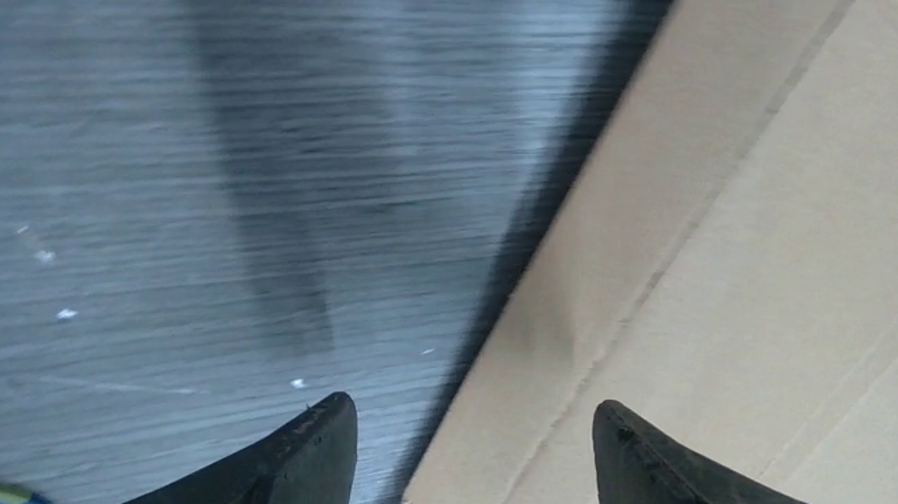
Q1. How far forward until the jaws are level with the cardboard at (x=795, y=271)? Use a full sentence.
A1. The remaining forward travel before the fingers are even with the cardboard at (x=795, y=271) is 60 millimetres.

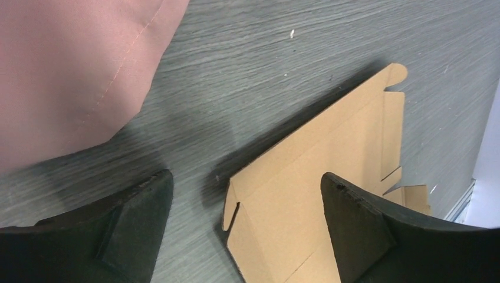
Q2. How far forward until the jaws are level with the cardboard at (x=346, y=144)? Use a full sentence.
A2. The remaining forward travel before the fingers are even with the cardboard at (x=346, y=144) is 81 millimetres.

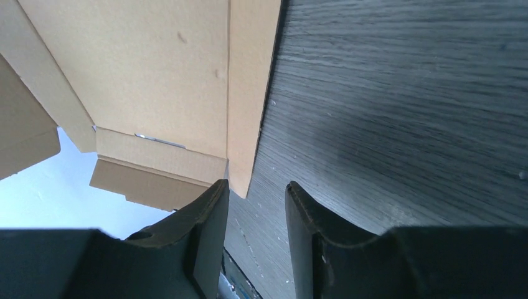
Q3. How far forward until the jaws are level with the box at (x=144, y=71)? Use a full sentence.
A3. The remaining forward travel before the fingers are even with the box at (x=144, y=71) is 87 millimetres.

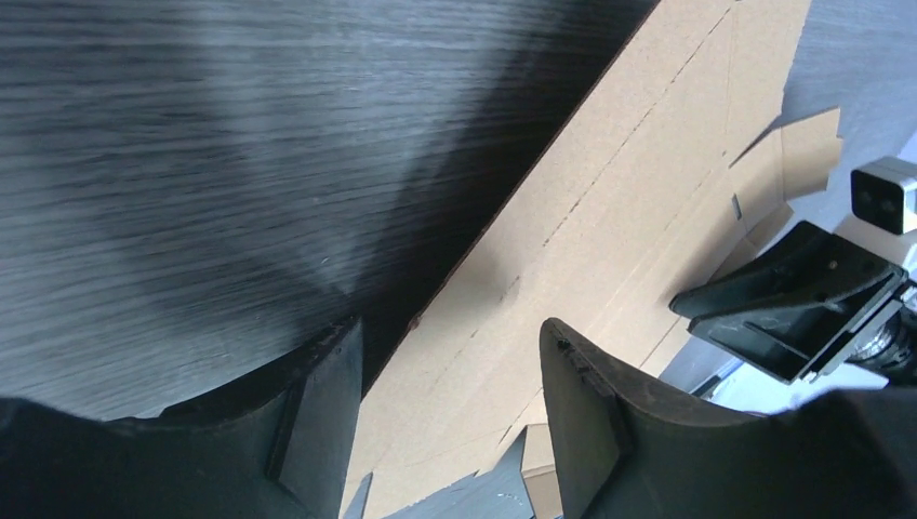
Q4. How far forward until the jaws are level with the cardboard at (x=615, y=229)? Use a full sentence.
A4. The remaining forward travel before the fingers are even with the cardboard at (x=615, y=229) is 67 millimetres.

